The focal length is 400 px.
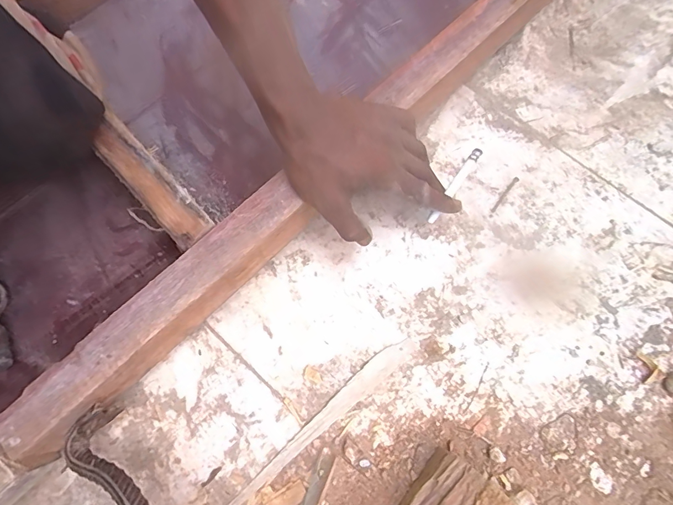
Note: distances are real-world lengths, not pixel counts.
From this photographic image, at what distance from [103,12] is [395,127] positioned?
394 millimetres

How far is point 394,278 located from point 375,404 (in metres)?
0.12

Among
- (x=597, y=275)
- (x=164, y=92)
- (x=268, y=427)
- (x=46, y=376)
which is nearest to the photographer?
(x=46, y=376)

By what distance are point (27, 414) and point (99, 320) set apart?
94 millimetres

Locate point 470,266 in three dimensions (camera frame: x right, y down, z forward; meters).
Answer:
(0.137, 0.014, 0.406)

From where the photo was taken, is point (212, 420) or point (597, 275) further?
point (597, 275)

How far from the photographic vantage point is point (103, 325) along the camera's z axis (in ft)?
1.02

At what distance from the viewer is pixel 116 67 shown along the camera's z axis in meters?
0.46

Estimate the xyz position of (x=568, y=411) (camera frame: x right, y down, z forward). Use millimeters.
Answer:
(212, 145, 364)

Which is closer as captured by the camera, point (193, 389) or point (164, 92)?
point (193, 389)

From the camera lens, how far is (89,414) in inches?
12.32

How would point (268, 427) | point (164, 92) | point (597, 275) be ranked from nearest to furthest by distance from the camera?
point (268, 427), point (597, 275), point (164, 92)

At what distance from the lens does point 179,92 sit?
44.2 centimetres

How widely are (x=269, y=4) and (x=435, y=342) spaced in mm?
313

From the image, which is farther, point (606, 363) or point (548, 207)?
point (548, 207)

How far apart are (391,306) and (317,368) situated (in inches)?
3.68

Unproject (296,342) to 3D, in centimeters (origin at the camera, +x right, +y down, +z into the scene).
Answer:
(-3.8, 8.7, 38.3)

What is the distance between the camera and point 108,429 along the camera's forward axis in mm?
358

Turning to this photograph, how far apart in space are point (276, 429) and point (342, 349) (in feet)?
0.30

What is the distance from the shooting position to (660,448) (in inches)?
13.83

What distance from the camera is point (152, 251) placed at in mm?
390

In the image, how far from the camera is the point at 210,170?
41.7cm

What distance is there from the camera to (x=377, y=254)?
412mm
